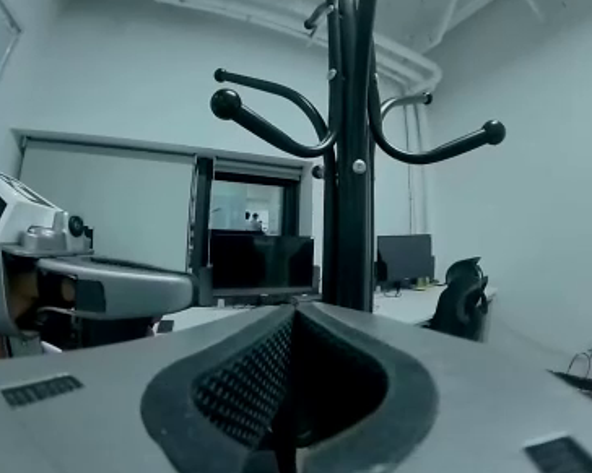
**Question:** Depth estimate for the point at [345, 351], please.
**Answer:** ~0.08 m.

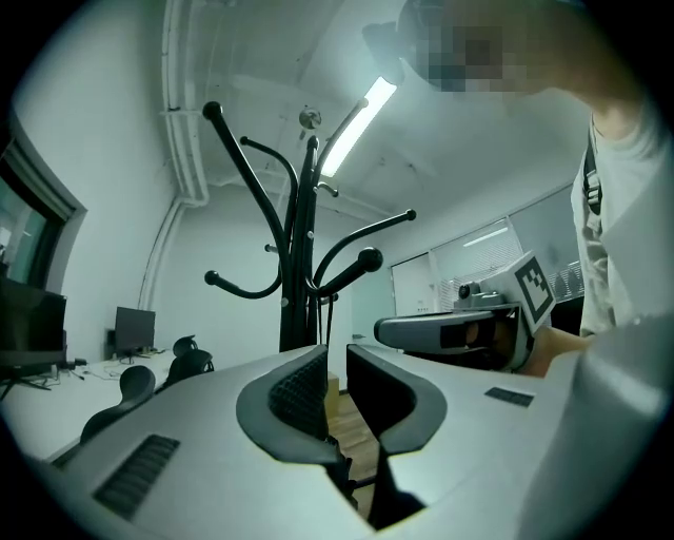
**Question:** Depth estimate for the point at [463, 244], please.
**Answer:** ~2.17 m.

